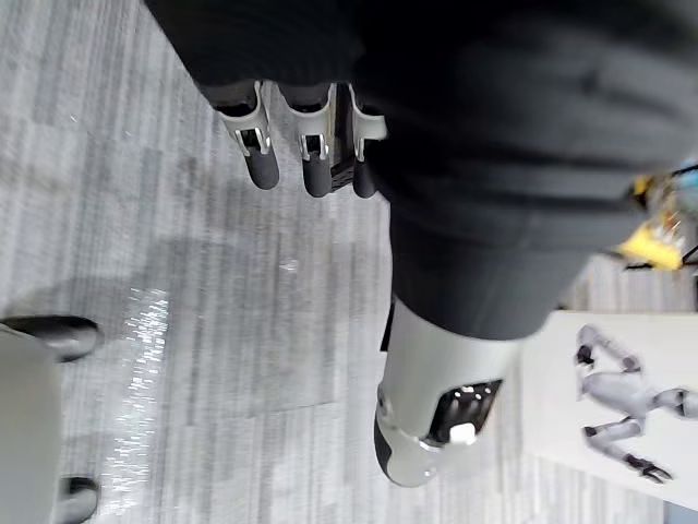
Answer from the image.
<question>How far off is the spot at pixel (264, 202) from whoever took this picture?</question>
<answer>Approximately 65.0 cm</answer>
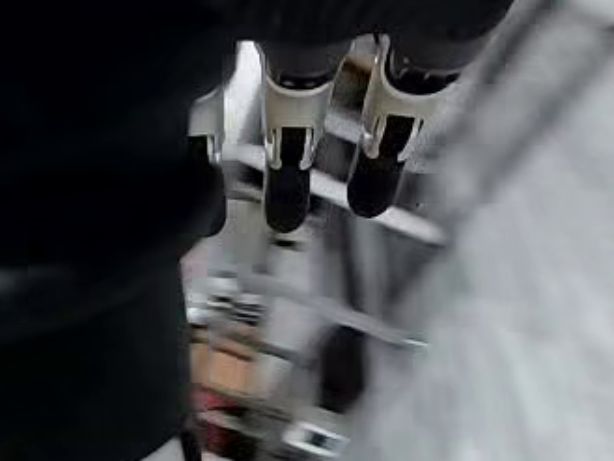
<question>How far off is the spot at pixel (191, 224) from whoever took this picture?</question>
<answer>Approximately 6.1 cm</answer>
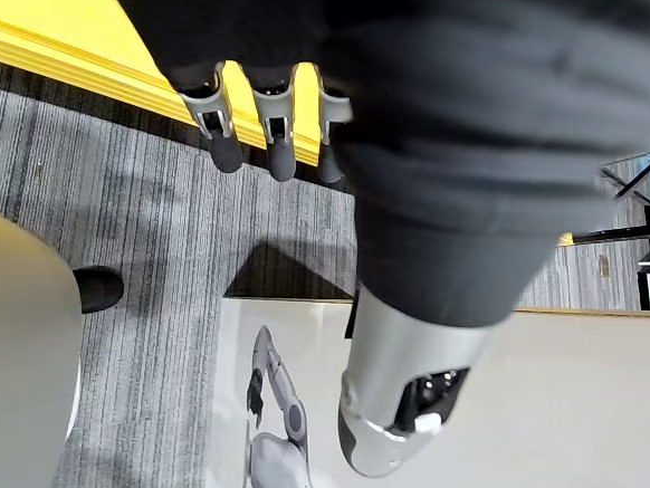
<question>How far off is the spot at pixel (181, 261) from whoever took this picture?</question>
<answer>Approximately 59.9 cm</answer>
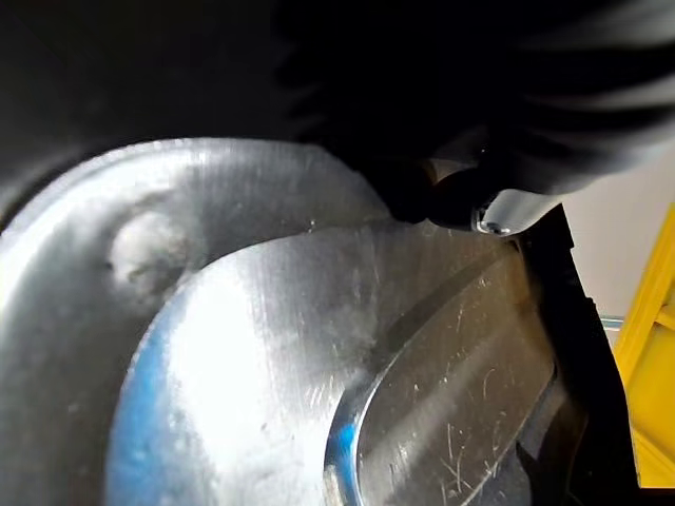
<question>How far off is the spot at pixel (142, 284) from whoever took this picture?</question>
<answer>Approximately 8.2 cm</answer>
